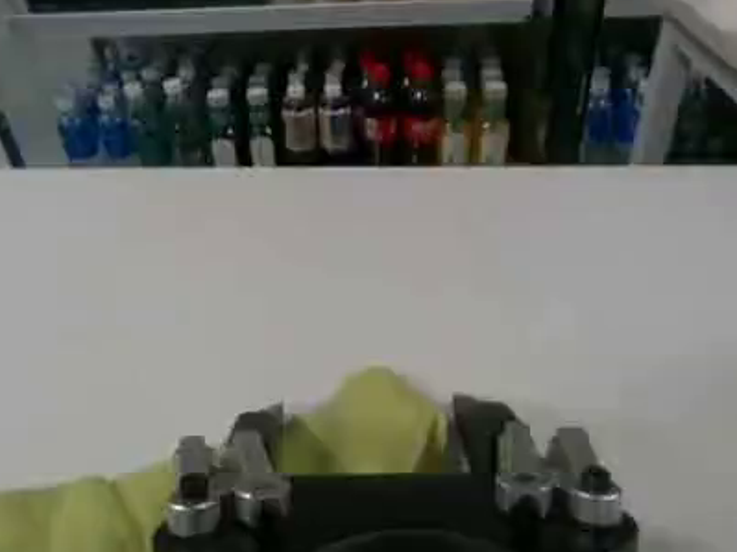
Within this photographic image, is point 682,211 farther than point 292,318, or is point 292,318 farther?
point 682,211

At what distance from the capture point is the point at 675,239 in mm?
319

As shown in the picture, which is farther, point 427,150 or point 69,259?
point 427,150

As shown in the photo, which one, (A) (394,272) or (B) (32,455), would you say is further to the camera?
(A) (394,272)

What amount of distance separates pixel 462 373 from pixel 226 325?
4.27 inches

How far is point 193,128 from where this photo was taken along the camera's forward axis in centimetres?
114.4

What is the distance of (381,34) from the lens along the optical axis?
3.874ft

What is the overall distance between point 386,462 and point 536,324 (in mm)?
101

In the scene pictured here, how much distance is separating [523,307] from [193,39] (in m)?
1.172

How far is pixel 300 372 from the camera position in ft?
0.830

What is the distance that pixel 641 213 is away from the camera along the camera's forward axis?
1.115ft

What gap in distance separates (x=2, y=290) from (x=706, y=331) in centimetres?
33.5

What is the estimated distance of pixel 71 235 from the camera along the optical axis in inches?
13.61

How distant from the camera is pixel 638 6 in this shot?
921 millimetres

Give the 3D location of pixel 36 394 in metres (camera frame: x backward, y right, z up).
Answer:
(-0.248, -0.137, -0.049)

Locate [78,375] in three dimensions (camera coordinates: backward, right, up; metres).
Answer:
(-0.256, -0.123, -0.042)

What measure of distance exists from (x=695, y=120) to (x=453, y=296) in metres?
0.954

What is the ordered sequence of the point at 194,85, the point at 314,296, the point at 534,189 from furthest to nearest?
the point at 194,85 → the point at 534,189 → the point at 314,296

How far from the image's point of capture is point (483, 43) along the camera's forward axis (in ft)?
3.931

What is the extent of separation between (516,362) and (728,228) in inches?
6.40

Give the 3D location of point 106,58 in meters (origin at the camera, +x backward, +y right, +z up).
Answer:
(-1.347, -0.579, 0.479)

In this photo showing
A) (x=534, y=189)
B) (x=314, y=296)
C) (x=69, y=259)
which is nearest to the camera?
(x=314, y=296)

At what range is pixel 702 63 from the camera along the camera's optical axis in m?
0.730
